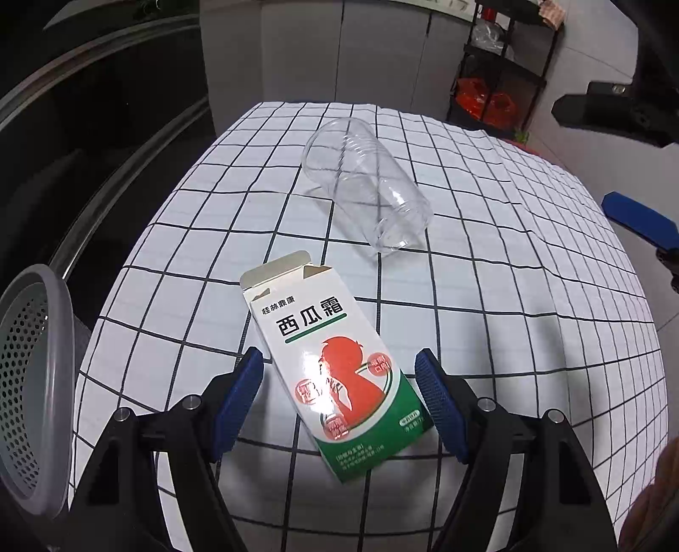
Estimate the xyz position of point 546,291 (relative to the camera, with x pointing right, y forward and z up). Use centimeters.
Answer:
(17.9, 17.3, -0.6)

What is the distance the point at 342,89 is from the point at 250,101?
41.5 cm

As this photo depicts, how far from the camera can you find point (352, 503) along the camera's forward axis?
97mm

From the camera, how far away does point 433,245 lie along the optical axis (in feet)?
0.638

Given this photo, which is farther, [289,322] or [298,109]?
[298,109]

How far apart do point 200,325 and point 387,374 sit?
11.4 centimetres

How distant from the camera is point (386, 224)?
0.159m

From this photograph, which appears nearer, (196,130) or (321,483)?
(321,483)

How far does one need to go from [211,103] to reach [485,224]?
2.769 ft

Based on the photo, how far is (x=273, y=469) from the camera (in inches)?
4.14

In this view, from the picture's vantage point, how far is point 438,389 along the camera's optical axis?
8.8 cm

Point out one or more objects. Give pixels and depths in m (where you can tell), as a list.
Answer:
- clear plastic cup (364, 191)
- grey perforated basket (35, 382)
- checked tablecloth (531, 318): 0.161 m

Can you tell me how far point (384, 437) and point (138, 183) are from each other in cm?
62.8

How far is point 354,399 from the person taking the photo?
10.5cm

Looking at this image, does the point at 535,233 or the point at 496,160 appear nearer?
the point at 535,233

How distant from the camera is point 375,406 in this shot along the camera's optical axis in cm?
10.3

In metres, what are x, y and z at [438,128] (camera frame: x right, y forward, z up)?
(0.155, 0.335, 0.244)

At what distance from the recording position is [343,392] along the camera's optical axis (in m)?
0.106
